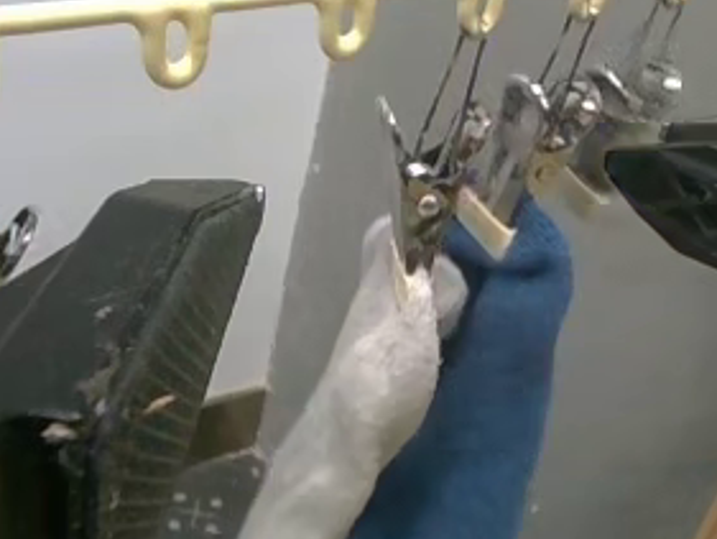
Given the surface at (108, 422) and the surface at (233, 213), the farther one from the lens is the surface at (233, 213).
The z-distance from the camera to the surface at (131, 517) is 7.5cm.
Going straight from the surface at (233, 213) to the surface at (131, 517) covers 3.0cm.
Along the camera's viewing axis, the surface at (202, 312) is 8.5cm out.
